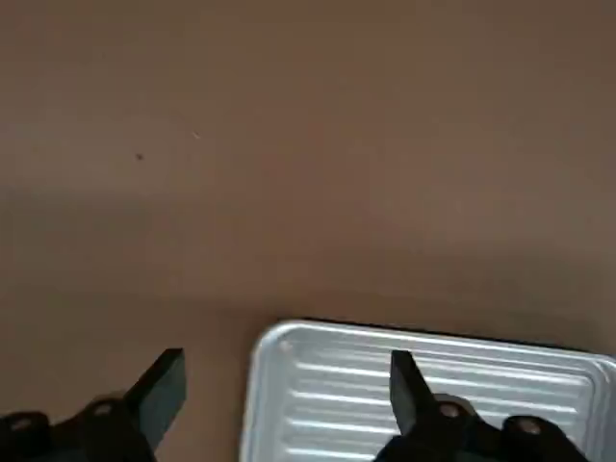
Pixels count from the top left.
Q: For alignment with the ribbed silver metal tray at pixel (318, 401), how much vertical motion in the tool frame does the gripper need?
(A) 2.9 inches up (B) 2.9 inches down
A: (B)
Q: How far is it, along the gripper's heading, from the fingertips to the ribbed silver metal tray?
(A) 3.4 inches (B) 4.9 inches
A: (A)
Q: You're trying to reach the ribbed silver metal tray. Move left or right?
(A) right (B) left
A: (A)
